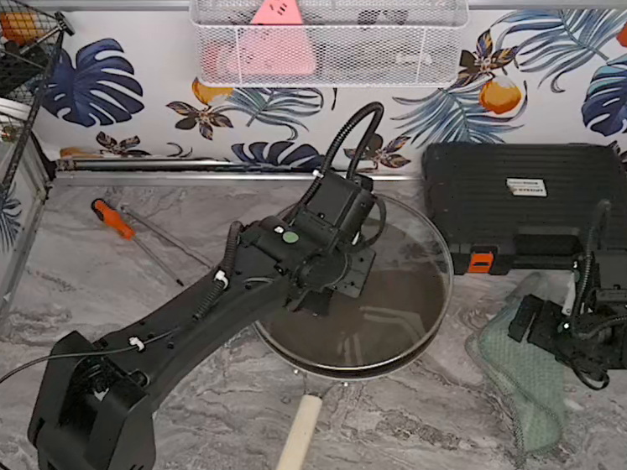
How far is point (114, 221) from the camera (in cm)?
115.9
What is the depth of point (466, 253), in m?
1.050
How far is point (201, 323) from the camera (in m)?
0.532
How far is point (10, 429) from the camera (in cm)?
91.8
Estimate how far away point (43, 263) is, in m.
1.116
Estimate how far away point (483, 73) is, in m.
1.088
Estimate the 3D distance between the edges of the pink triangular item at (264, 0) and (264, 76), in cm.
10.6
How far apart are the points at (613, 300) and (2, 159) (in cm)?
78.4
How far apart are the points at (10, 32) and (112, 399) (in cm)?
76.4
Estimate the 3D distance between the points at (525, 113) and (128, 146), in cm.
77.8
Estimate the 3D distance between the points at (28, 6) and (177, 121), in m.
0.323
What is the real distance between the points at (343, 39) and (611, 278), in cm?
51.7
